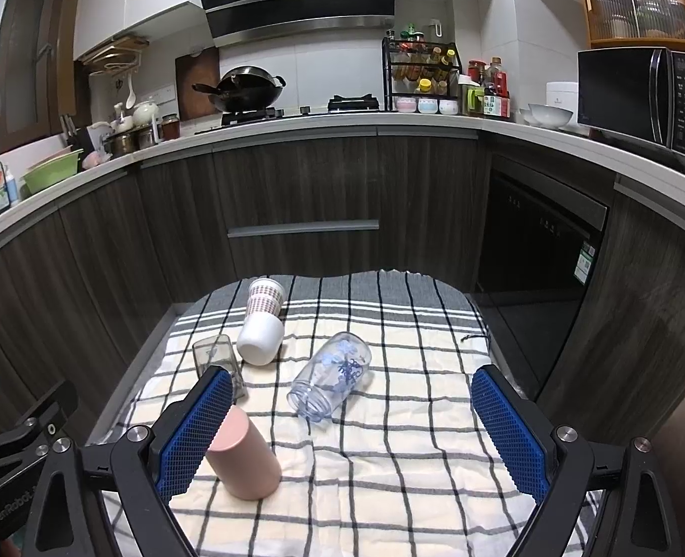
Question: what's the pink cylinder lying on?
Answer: it's lying on the checked cloth.

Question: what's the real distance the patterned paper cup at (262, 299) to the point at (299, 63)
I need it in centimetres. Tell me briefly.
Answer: Approximately 133.9 cm.

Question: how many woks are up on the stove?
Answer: just one

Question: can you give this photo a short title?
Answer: drinkware on a checked cloth in a kitchen

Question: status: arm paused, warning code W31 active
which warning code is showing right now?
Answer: W31

